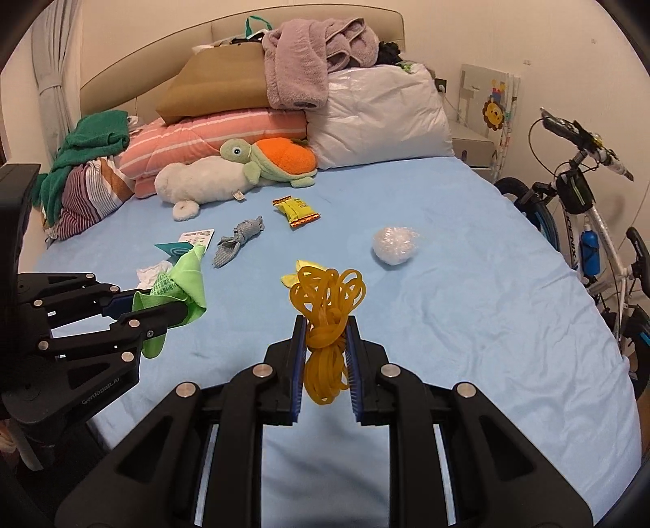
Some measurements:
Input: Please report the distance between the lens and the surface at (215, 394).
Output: ~7.2 cm
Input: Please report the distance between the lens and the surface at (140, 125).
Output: ~77.1 cm
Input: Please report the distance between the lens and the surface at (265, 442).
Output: ~22.1 cm
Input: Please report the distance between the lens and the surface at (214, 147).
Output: ~59.5 cm
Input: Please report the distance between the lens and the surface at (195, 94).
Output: ~52.6 cm
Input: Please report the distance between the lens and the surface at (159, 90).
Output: ~78.0 cm
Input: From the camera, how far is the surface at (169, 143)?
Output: ~56.5 cm
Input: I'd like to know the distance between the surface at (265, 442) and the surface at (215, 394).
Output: ~21.9 cm
